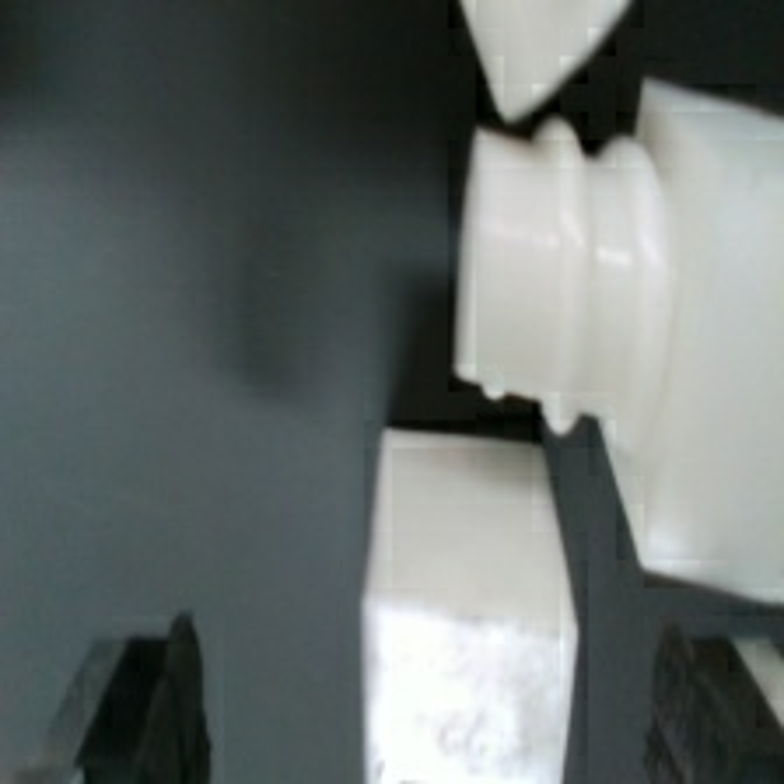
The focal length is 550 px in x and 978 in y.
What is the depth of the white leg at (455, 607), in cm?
8.0
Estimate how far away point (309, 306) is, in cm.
10.1
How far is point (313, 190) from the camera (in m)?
0.095
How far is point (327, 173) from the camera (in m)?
0.094
